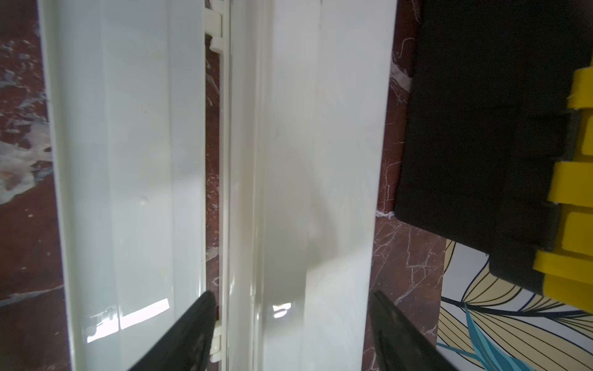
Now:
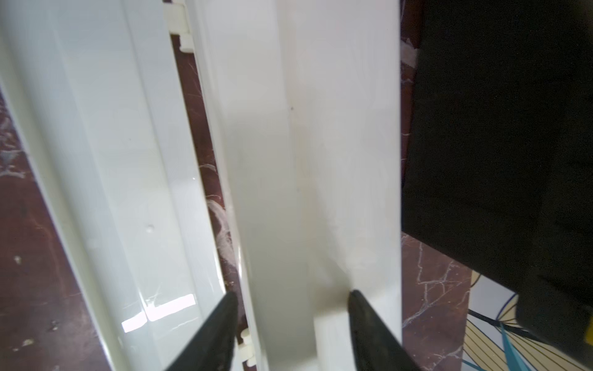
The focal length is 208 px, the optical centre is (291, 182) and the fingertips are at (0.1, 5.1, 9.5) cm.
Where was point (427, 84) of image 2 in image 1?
[418, 104]
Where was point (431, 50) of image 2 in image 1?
[421, 80]
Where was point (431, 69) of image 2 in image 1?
[421, 93]
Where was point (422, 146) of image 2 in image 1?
[413, 151]
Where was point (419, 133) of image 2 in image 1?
[411, 141]
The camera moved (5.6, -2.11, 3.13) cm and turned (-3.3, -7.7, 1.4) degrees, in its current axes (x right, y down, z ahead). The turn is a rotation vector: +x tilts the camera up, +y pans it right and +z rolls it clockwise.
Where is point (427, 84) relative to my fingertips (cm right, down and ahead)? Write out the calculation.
Match in image 1: (418, 104)
Lens distortion: small
Without the rotation = (418, 104) rotated by (3.3, 7.7, -1.4) degrees = (462, 77)
Shift in x = 462 - 427 = 35 px
Pixels from centre = 462 - 291 = 171 px
Depth = (focal length * move right - pixels from centre * move ahead) / shift = (208 * 5.6 - 171 * 3.13) / 35 = (1164.8 - 535.23) / 35 = 629.57 / 35 = 18.0 cm
Right of the camera ~ 11.8 cm
Down from the camera ~ -7.9 cm
From the fingertips = (right, down, depth) - fingertips = (11.8, -7.9, 18.0) - (0.1, 5.1, 9.5) = (11.7, -13.0, 8.5) cm
Is that point where the fingertips would close? no
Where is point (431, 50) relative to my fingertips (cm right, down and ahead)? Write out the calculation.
Match in image 1: (421, 80)
Lens distortion: small
Without the rotation = (421, 80) rotated by (3.3, 7.7, -1.4) degrees = (466, 49)
Shift in x = 466 - 431 = 35 px
Pixels from centre = 466 - 291 = 175 px
Depth = (focal length * move right - pixels from centre * move ahead) / shift = (208 * 5.6 - 175 * 3.13) / 35 = (1164.8 - 547.75) / 35 = 617.05 / 35 = 17.6 cm
Right of the camera ~ 11.9 cm
Down from the camera ~ -10.5 cm
From the fingertips = (right, down, depth) - fingertips = (11.9, -10.5, 17.6) - (0.1, 5.1, 9.5) = (11.8, -15.6, 8.1) cm
Is that point where the fingertips would close? no
